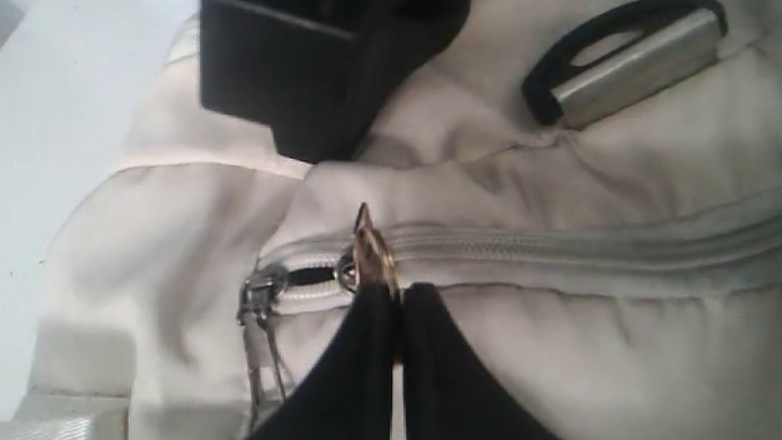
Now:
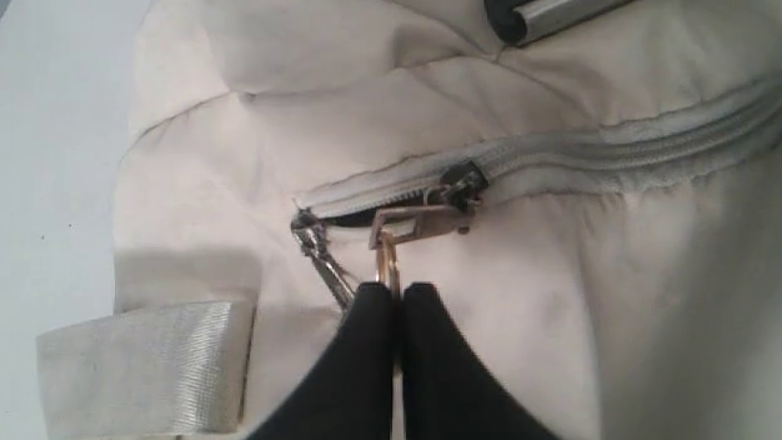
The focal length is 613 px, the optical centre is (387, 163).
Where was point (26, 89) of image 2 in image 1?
[17, 117]
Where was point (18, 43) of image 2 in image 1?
[15, 70]
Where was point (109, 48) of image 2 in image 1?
[108, 79]
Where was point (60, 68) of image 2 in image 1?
[55, 97]
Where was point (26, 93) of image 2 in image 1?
[16, 121]
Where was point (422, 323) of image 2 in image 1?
on the gripper
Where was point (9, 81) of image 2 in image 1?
[0, 109]
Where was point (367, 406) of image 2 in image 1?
on the gripper
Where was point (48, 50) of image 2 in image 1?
[45, 79]
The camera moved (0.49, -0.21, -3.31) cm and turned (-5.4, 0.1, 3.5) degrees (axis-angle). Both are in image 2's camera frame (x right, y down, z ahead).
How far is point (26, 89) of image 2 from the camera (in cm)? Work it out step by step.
Match in image 1: (17, 117)
Lens distortion: small
Without the rotation = (17, 117) rotated by (5.4, -0.1, -3.5) degrees = (8, 81)
Disparity in x = 8 - 26 = -18 px
Pixels from centre = 8 - 387 = -379 px
Depth = (focal length * move right - pixels from centre * move ahead) / disparity = (613 * 0.49 - (-379) * (-3.31)) / (-18) = (300.37 - 1254.49) / (-18) = -954.12 / (-18) = 53.0 cm
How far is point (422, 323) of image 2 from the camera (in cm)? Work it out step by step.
Match in image 1: it moves with the camera, so can't triangulate
Depth by eye ~ 9.8 cm
